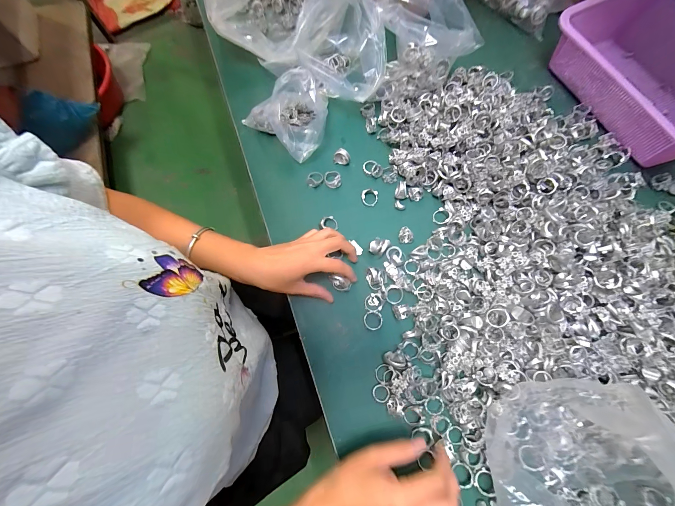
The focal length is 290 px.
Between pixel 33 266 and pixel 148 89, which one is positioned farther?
pixel 148 89

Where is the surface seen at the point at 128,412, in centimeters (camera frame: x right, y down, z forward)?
(-12.2, 9.3, 17.0)

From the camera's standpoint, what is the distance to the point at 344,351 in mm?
365

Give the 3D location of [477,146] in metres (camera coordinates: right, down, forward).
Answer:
(0.196, -0.149, 0.409)

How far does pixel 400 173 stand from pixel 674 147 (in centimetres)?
38.0

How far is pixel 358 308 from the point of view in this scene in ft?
1.256

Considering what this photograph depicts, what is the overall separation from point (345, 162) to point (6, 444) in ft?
1.385

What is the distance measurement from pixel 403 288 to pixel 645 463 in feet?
1.039

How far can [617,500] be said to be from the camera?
0.313 meters

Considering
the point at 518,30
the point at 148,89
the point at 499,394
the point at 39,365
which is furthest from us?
the point at 148,89

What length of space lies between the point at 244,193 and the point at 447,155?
1017mm

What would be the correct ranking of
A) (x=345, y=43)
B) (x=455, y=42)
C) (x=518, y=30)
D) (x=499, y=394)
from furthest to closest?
(x=518, y=30)
(x=345, y=43)
(x=455, y=42)
(x=499, y=394)

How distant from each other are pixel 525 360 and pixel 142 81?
5.631 ft

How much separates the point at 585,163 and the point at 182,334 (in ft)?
1.809

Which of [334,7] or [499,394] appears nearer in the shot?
[499,394]

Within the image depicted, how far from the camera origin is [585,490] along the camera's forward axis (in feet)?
1.030

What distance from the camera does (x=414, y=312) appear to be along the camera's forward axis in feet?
1.240

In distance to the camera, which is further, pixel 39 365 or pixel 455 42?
pixel 455 42

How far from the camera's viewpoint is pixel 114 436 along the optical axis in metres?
0.160

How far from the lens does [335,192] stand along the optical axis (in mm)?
446

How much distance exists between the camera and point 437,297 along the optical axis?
0.376 m

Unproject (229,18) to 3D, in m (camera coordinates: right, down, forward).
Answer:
(-0.162, -0.351, 0.436)

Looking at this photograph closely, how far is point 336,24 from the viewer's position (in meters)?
0.456
